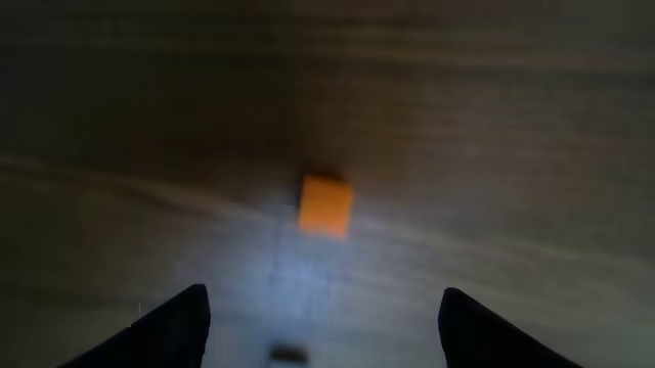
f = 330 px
### Is my end effector aligned on the orange cube inside 28 millimetres?
A) No
B) Yes
B) Yes

### What's the along-axis gap between the gripper tips and the orange cube?
A) 81 millimetres
B) 18 millimetres
C) 170 millimetres
D) 38 millimetres
A) 81 millimetres

